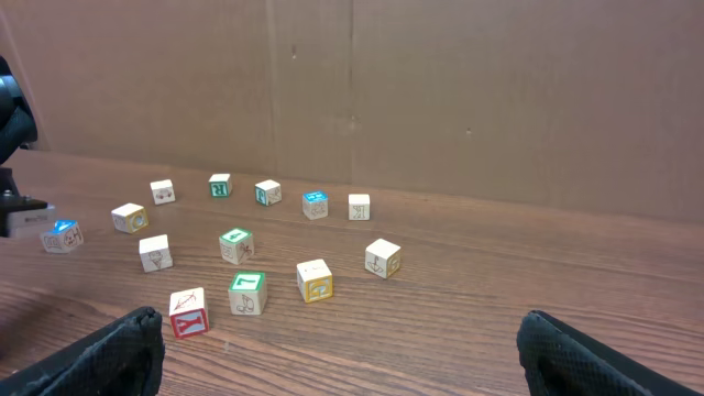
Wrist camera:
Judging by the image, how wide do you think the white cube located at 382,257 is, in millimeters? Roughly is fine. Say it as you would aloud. Forty-two millimetres
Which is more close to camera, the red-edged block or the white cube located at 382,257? The red-edged block
